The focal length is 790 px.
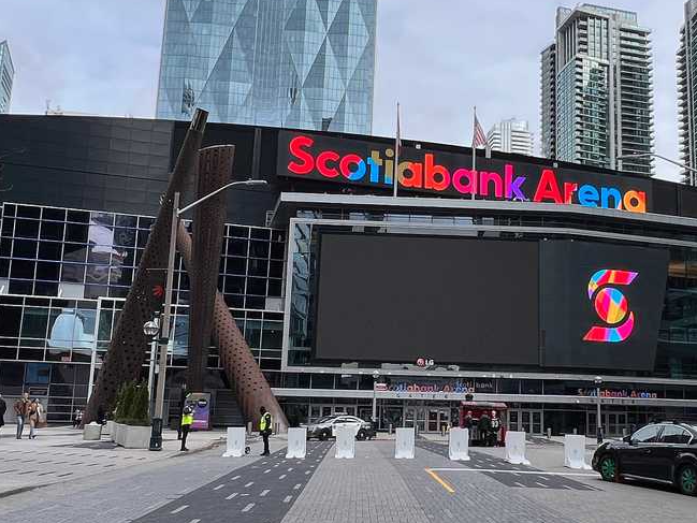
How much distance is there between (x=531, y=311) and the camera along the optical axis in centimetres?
6779

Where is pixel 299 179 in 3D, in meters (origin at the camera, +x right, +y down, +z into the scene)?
(-4.66, -7.90, 77.84)

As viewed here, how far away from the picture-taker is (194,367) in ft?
145

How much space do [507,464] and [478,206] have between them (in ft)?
155

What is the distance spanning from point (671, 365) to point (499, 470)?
179 ft

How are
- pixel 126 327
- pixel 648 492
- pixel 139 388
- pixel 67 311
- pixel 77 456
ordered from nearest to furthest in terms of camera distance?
pixel 648 492 < pixel 77 456 < pixel 139 388 < pixel 126 327 < pixel 67 311

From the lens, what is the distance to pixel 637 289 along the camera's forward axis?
228 feet

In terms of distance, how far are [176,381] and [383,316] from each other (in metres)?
18.4

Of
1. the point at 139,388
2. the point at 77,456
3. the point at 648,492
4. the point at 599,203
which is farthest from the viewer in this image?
the point at 599,203

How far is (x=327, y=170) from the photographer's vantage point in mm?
76339

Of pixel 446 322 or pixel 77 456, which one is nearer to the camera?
pixel 77 456

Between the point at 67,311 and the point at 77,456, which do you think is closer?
the point at 77,456

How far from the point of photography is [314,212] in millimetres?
72709

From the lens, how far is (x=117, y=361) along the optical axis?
43.1 metres

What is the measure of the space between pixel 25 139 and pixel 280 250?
84.1 feet

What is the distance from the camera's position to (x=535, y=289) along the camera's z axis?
6834 centimetres

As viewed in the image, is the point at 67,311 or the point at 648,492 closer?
the point at 648,492

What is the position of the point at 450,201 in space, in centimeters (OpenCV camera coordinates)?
(935, -548, 7143)

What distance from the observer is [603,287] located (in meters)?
68.5

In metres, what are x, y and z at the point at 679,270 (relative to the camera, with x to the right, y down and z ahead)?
(31.89, 0.81, 72.90)

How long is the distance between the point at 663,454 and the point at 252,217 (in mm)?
64199

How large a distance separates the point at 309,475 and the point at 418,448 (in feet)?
61.4

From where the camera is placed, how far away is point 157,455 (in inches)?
1110
